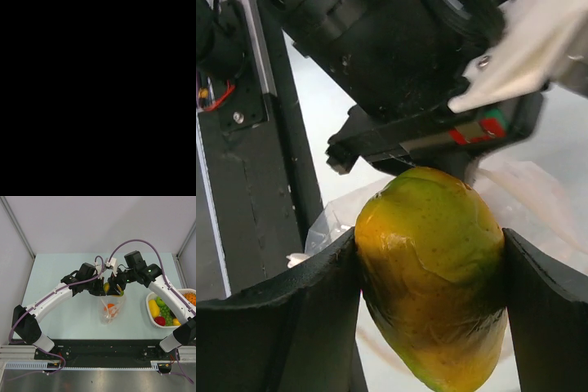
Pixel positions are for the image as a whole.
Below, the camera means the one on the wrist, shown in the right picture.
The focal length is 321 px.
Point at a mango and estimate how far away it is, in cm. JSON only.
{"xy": [432, 303], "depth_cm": 11.7}
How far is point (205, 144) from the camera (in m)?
0.48
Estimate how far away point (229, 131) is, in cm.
46.7
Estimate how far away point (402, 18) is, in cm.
11.1
